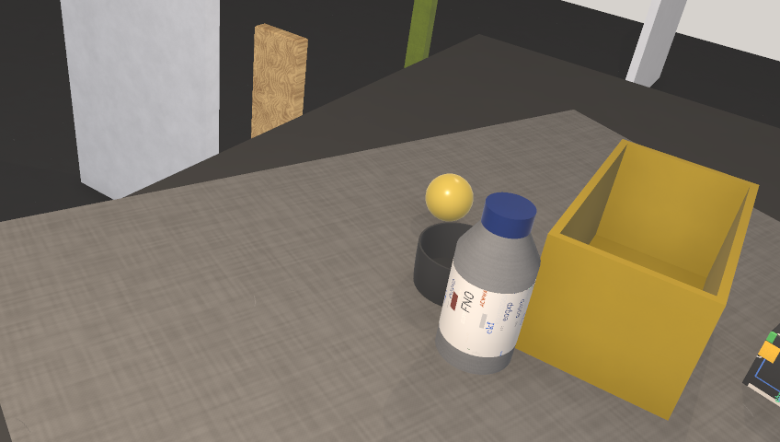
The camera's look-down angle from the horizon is 32°.
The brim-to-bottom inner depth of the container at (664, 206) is 8.6 cm.
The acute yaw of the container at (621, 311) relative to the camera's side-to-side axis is 60°.
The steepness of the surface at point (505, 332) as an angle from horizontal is 90°.
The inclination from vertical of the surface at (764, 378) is 0°.
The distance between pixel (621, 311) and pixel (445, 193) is 19.2 cm.
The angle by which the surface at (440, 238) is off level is 89°.
